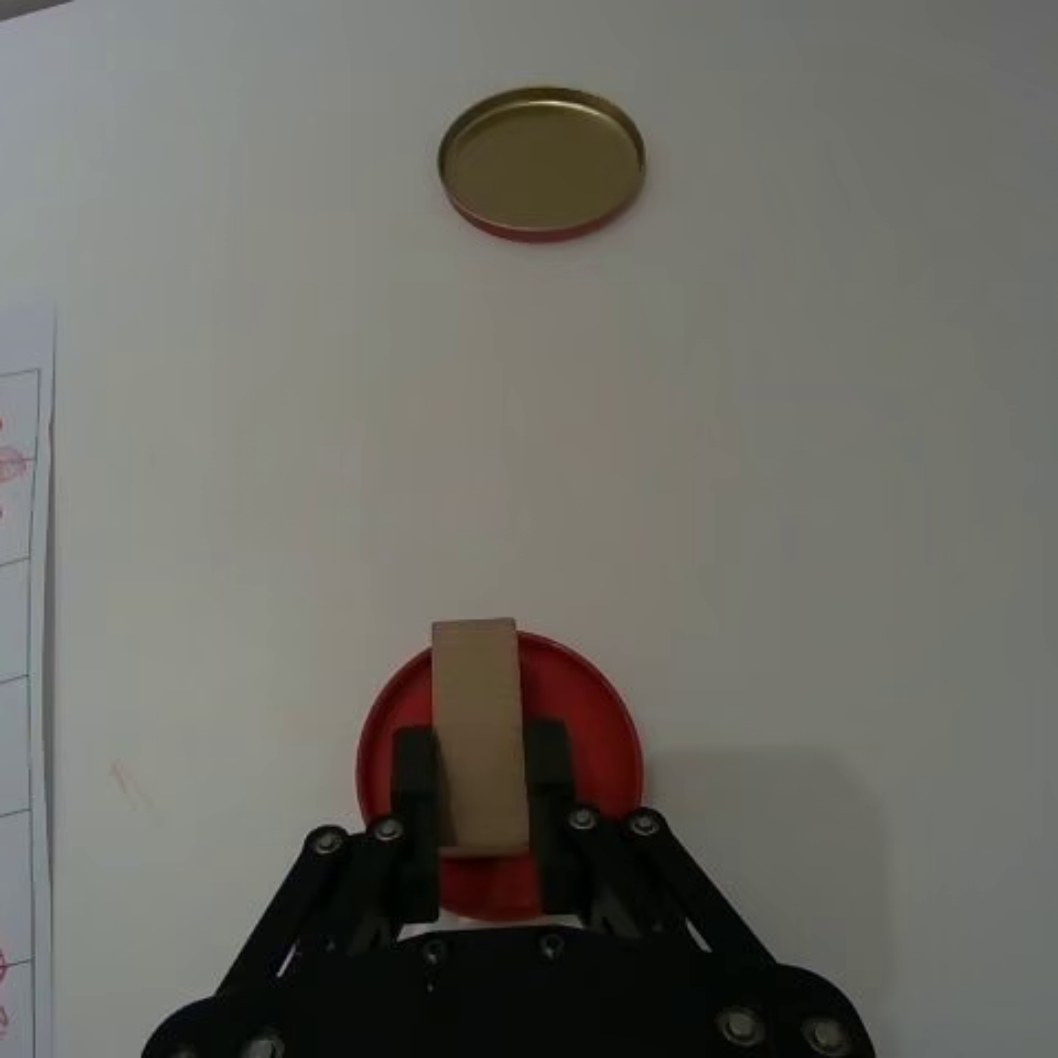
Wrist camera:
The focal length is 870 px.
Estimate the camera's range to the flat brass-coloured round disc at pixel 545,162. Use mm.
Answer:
Somewhere near 282 millimeters.
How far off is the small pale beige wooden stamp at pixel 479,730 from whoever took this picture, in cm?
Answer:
Depth: 15.9 centimeters.
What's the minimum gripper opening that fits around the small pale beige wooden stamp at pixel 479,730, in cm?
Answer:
1.5 centimeters, roughly.
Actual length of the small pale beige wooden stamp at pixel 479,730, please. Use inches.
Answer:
Roughly 1.7 inches.
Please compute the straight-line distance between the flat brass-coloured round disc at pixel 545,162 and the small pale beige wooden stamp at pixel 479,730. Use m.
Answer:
0.200 meters
